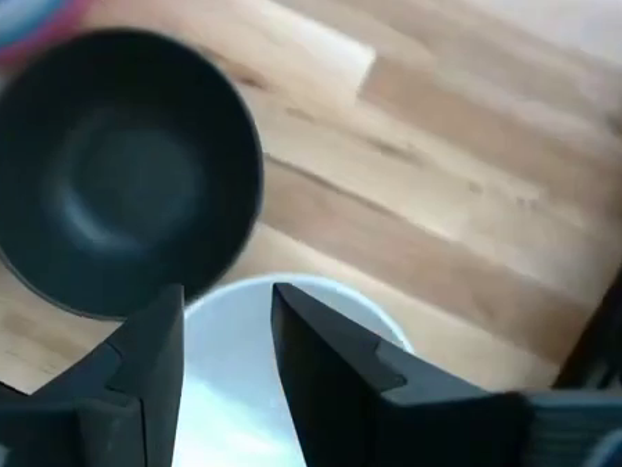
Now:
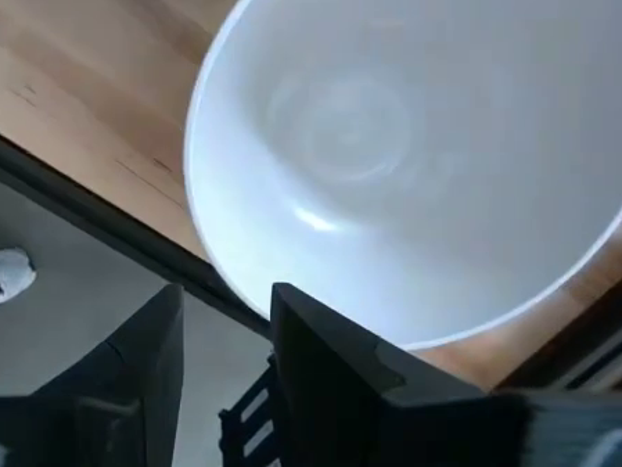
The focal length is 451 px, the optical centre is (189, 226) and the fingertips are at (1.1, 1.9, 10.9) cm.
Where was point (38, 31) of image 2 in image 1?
[56, 330]
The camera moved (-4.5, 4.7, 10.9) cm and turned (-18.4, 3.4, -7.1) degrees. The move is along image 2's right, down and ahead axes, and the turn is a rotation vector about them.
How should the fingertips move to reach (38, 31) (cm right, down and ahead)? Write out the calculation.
In image 1: (56, 330)
Lens distortion: small
Without the rotation = (56, 330) rotated by (18.4, -3.4, 7.1) degrees = (26, 165)
Shift in y = 165 - 31 = 134 px
Pixels from centre = 165 - 226 = -61 px
Depth = (focal length * move down - pixels from centre * move ahead) / shift = (451 * 4.7 - (-61) * 10.9) / 134 = (2119.7 - (-664.9)) / 134 = 2784.6 / 134 = 20.8 cm
Right of the camera = (x - centre x) * depth / focal length = (38 - 189) * 20.8 / 451 = -7.0 cm
Down from the camera = (y - centre y) * depth / focal length = (31 - 226) * 20.8 / 451 = -9.0 cm
From the fingertips = (right, down, depth) - fingertips = (-7.0, -9.0, 20.8) - (1.1, 1.9, 10.9) = (-8.1, -10.9, 9.9) cm
Is that point where the fingertips would close? no
